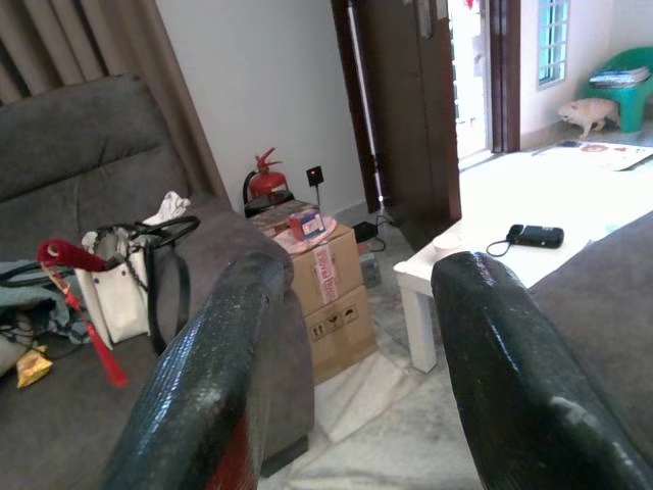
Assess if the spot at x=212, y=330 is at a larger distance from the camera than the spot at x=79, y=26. no
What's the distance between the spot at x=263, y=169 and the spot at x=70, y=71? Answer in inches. 27.4in
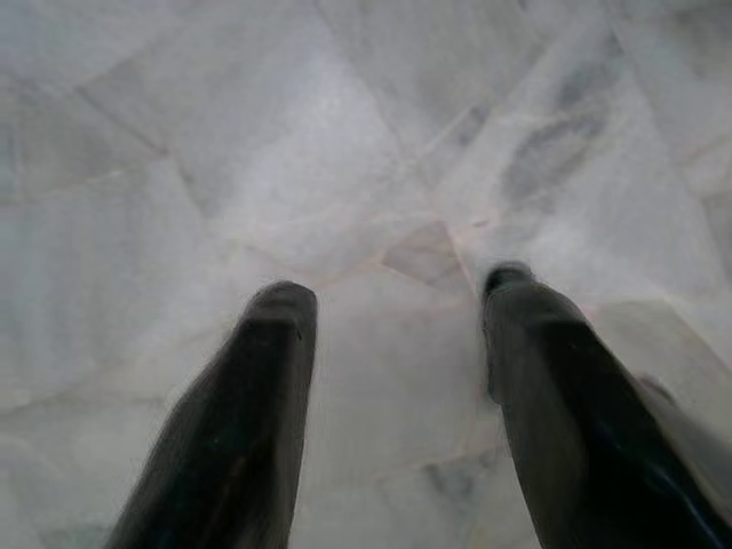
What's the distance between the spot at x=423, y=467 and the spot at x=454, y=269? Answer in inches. 10.9in
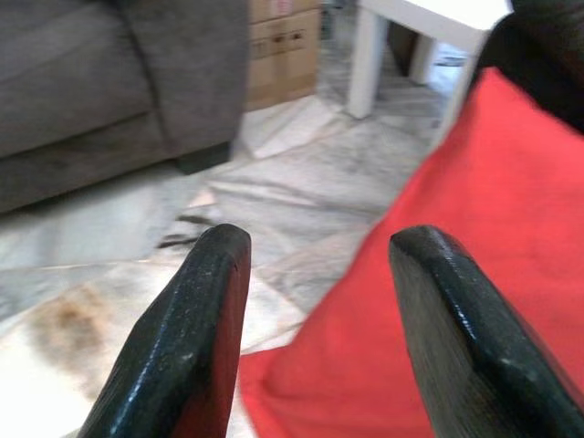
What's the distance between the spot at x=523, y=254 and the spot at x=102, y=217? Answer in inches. 31.5in
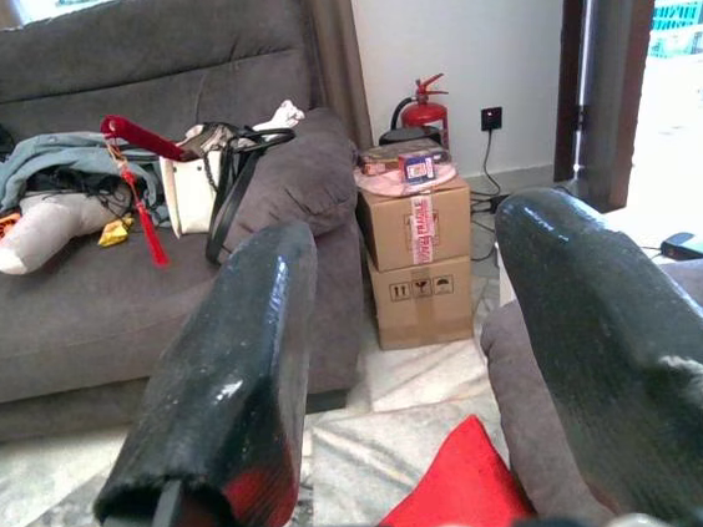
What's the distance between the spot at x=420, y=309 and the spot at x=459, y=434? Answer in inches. 27.1in
